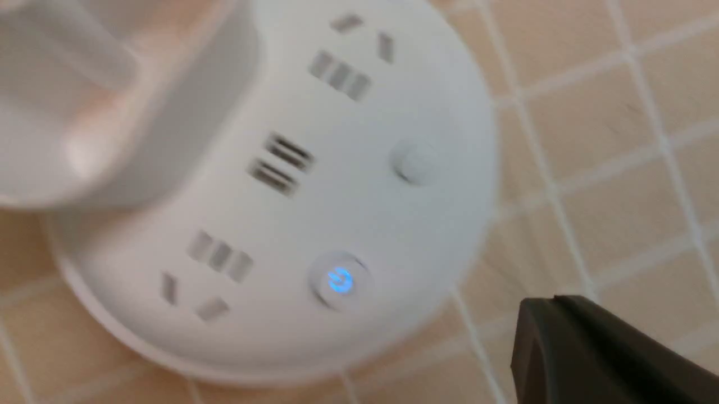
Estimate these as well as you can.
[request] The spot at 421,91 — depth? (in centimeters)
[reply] 14.2 cm.
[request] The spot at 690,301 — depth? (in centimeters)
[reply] 17.4 cm.
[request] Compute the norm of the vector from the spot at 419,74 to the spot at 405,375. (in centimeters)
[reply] 9.3 cm.
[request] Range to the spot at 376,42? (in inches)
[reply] 5.5 in.
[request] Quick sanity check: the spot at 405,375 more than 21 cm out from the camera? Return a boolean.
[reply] False
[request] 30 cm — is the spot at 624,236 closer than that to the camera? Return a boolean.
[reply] True
